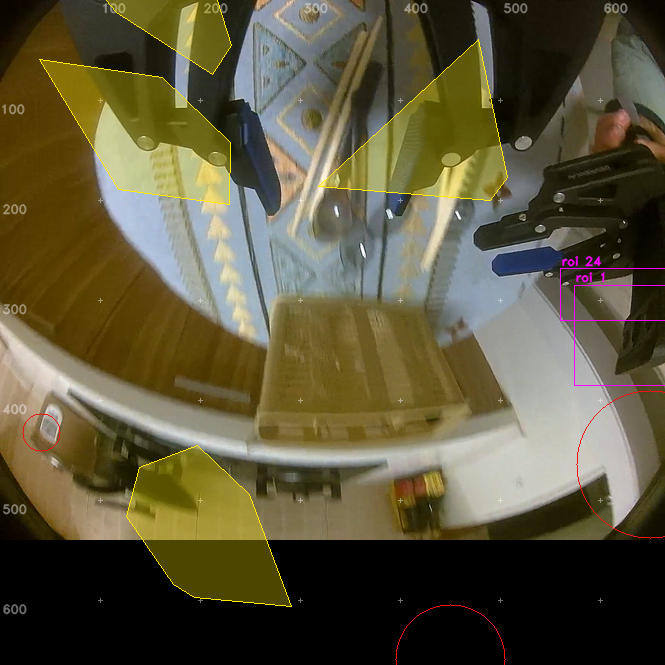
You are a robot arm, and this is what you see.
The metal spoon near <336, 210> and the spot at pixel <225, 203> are 104 mm apart.
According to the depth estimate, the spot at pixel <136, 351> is 381 mm from the camera.
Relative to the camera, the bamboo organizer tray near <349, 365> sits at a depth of 210 mm.
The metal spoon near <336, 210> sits 231 mm from the camera.
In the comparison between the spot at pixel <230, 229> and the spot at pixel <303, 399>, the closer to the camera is the spot at pixel <303, 399>.
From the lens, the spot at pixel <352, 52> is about 153 mm away.
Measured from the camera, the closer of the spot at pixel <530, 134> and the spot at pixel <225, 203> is the spot at pixel <530, 134>.
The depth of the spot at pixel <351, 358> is 217 mm.
